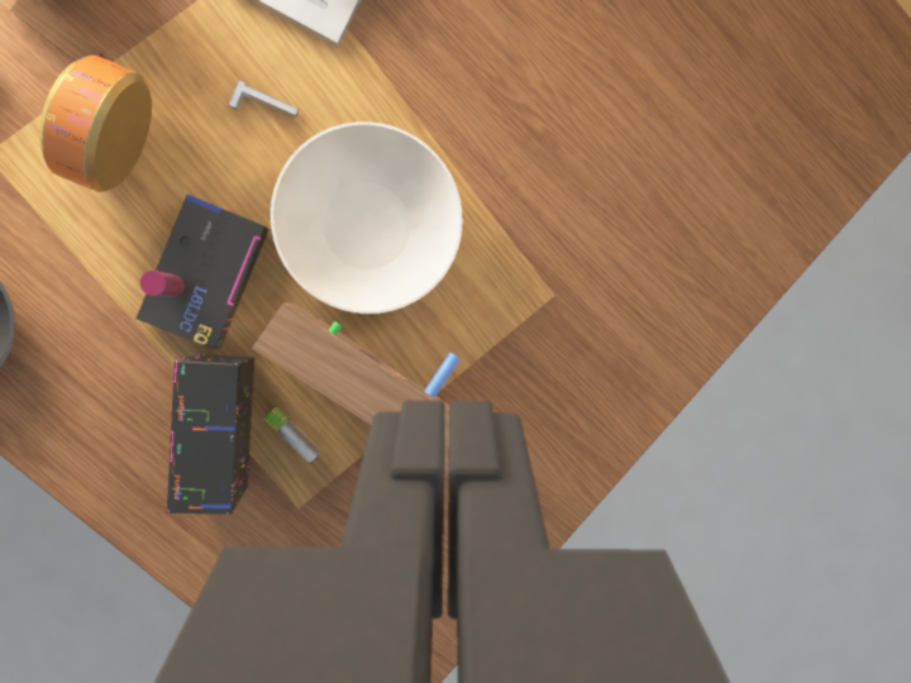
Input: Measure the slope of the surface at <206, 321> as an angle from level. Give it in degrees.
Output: approximately 0 deg
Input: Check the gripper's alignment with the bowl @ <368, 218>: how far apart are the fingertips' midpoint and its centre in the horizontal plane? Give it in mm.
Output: approximately 91 millimeters
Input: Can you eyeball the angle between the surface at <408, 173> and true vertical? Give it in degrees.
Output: approximately 51 deg
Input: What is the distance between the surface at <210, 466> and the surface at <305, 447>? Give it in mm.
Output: approximately 82 millimeters
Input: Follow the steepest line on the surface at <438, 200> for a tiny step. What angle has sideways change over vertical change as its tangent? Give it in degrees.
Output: approximately 40 deg
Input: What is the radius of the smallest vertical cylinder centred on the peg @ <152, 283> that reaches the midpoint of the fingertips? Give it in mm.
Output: approximately 150 millimeters
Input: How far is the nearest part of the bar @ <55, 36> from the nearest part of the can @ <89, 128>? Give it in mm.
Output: approximately 22 millimeters
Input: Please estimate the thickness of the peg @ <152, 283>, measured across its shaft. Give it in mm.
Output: approximately 16 millimeters
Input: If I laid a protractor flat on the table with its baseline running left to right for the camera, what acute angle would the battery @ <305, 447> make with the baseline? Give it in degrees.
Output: approximately 47 deg
